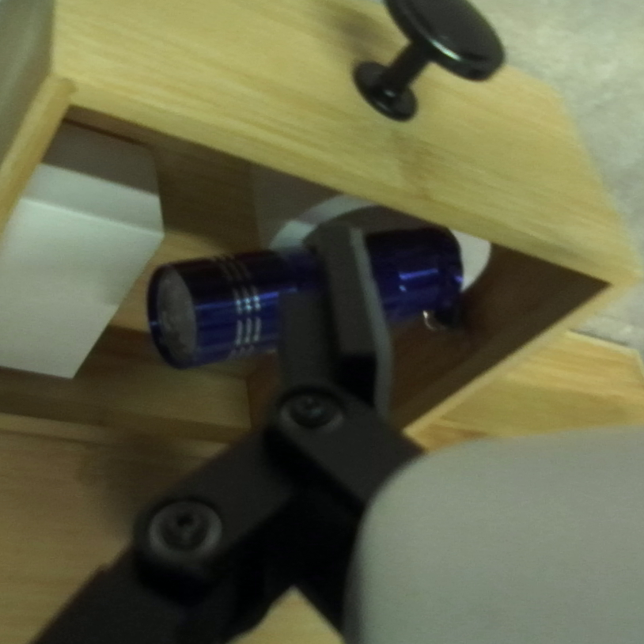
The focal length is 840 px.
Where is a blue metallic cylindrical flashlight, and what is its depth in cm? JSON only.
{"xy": [216, 308], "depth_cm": 19.7}
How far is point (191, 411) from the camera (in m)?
0.33
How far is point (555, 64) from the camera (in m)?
0.25
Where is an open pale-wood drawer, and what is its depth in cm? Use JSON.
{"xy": [206, 21], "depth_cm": 17.3}
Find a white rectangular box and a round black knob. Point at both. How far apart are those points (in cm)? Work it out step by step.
White rectangular box: pixel (56, 257), depth ≈ 20.8 cm
Round black knob: pixel (441, 26), depth ≈ 17.2 cm
Difference across the image ≈ 9.9 cm
Depth difference = 20.8 − 17.2 = 3.6 cm
Total distance = √(difference across the image² + depth difference²) = √(9.9² + 3.6²) = 10.5 cm
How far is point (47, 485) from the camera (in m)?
0.22
